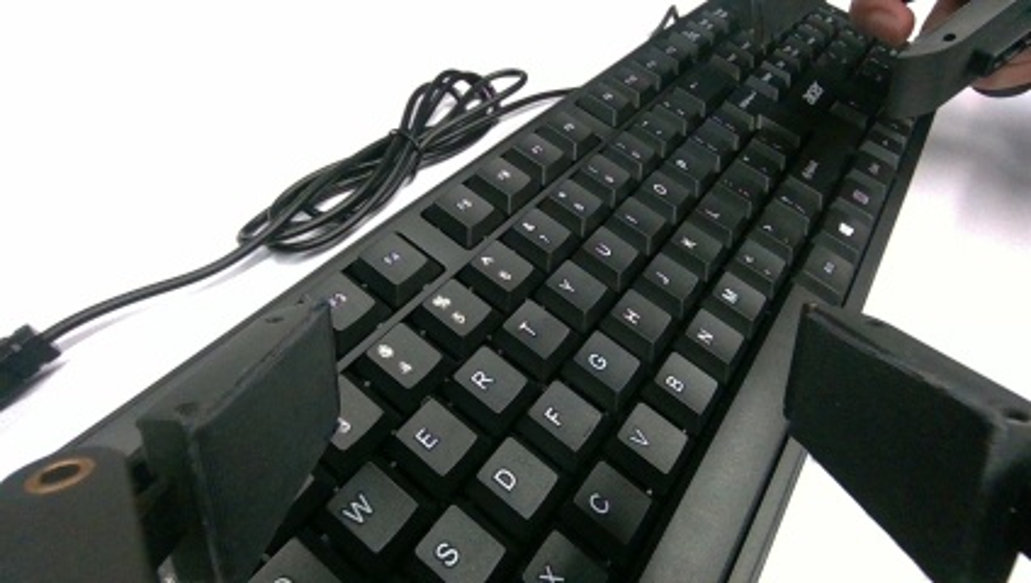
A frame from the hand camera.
From the look of it, the letter key near column 584, row 304 is 142 millimeters from the camera.
For the letter key near column 584, row 304, the width is 17 millimeters.
